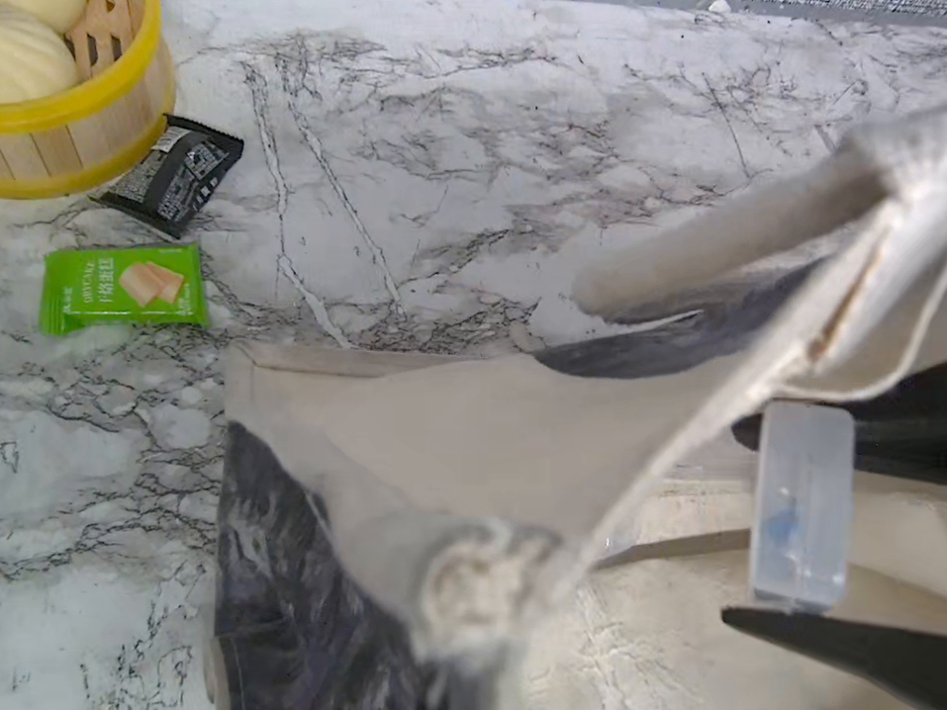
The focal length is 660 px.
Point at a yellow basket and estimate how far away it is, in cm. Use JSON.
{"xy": [45, 147], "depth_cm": 35.9}
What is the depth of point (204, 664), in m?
0.305
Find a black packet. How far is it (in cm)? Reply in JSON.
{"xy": [163, 192], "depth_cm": 38.3}
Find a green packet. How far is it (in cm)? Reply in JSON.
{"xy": [98, 283], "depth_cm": 35.8}
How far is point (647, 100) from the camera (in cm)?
53.2
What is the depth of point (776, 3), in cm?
62.7
